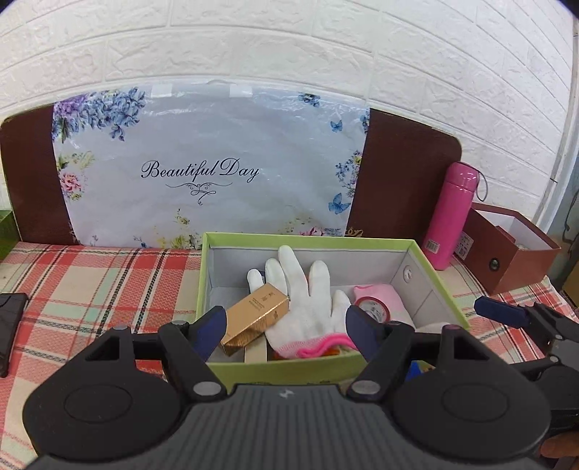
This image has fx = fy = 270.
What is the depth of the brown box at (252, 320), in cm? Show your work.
Real span: about 3.8 cm
Edges: (238, 301), (262, 332)
Apparent span = sqrt((262 - 238)^2 + (332 - 301)^2) = 39 px
Depth = focal length * real span / apparent span = 270 * 3.8 / 39 = 26.3 cm
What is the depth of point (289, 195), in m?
0.40
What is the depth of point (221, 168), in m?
0.36
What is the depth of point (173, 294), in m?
0.33
